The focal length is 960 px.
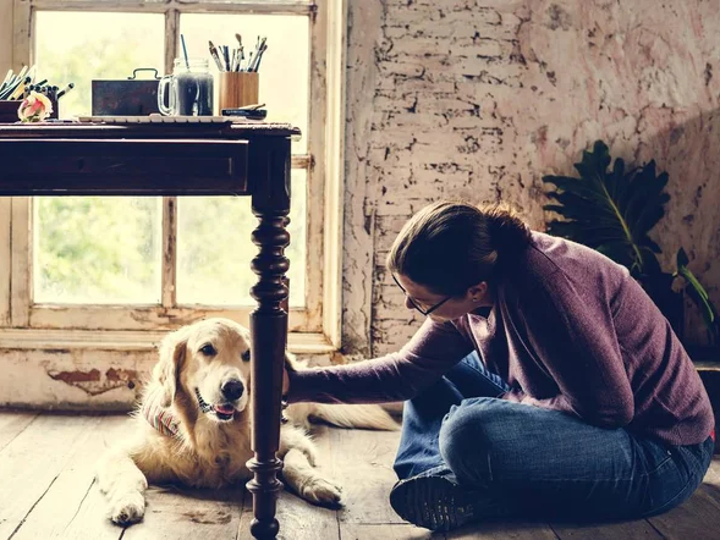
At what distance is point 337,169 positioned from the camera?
124 inches

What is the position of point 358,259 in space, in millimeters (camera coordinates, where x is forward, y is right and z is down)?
(3176, -4, -34)

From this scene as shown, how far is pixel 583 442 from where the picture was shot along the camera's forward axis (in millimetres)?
2119

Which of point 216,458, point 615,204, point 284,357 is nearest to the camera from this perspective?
point 284,357

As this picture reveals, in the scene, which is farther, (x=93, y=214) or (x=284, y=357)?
(x=93, y=214)

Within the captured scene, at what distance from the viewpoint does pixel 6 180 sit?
1857mm

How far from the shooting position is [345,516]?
224 cm

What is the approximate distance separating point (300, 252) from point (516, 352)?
4.39 ft

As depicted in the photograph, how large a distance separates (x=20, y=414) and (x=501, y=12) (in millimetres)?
2036

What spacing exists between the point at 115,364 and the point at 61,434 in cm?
35

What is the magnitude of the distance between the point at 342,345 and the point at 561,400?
45.5 inches

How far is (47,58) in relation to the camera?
324 centimetres

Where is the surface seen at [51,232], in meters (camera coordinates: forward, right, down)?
(3.30, -1.06, -0.13)

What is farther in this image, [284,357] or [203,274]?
[203,274]

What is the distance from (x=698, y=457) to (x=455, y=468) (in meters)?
0.57

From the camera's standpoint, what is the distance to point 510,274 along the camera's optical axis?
6.71 ft

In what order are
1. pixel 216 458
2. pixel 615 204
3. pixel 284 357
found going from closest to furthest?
pixel 284 357 → pixel 216 458 → pixel 615 204

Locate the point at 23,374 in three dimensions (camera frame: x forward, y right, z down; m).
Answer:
(3.20, -1.12, 0.35)

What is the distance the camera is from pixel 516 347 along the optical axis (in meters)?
2.15

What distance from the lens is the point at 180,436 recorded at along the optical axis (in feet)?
8.16

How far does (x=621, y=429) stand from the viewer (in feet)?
7.12

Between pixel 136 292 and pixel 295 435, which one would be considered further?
pixel 136 292

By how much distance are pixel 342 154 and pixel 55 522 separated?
58.6 inches
